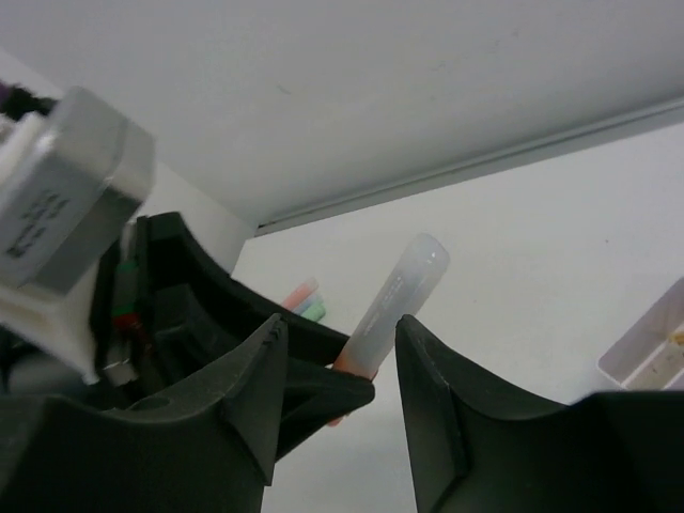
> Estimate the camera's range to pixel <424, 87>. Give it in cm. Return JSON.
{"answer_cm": 54.6}
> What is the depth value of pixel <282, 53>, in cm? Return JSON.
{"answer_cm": 56.1}
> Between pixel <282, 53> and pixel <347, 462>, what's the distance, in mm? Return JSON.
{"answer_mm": 518}
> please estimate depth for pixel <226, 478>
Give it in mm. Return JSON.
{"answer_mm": 70}
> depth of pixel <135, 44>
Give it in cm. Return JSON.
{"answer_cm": 61.3}
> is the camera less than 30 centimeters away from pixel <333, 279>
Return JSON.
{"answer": false}
